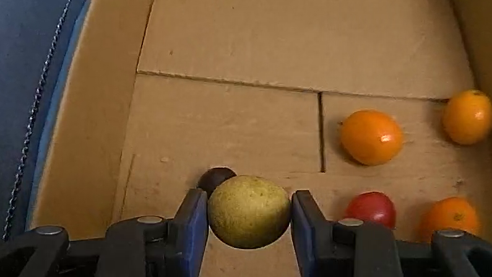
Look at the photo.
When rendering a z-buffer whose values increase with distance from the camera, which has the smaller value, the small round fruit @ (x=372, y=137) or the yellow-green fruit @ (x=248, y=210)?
the yellow-green fruit
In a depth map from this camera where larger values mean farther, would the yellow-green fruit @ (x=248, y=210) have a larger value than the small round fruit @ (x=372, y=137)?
no
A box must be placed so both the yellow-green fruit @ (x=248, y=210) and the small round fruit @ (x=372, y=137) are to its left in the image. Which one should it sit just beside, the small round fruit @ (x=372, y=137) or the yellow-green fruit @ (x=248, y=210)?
the small round fruit
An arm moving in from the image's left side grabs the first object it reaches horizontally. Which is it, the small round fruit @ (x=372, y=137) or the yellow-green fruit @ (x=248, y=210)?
the yellow-green fruit
